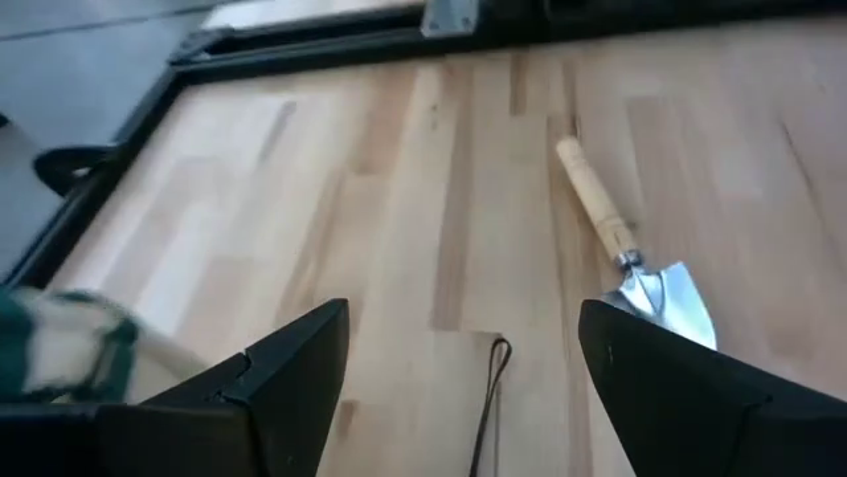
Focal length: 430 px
Tell me how much farther the gripper must advance to line up with the trowel. Round it.
11 cm
How far should the hand move laterally to line up with the thin black strap? Round it.
Right by 3 cm
How far ahead of the fingertips is the thin black strap, measured along the gripper's pointing direction? Round it.
11 cm
The trowel, left of the hand or right of it?
Right
